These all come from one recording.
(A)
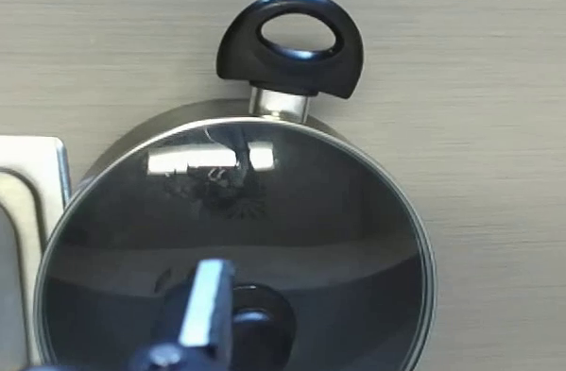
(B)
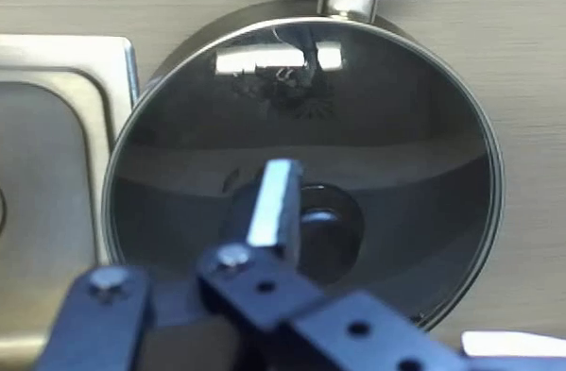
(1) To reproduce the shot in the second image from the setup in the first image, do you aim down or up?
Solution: down
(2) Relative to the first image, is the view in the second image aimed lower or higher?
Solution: lower
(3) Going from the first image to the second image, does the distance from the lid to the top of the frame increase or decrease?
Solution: decrease
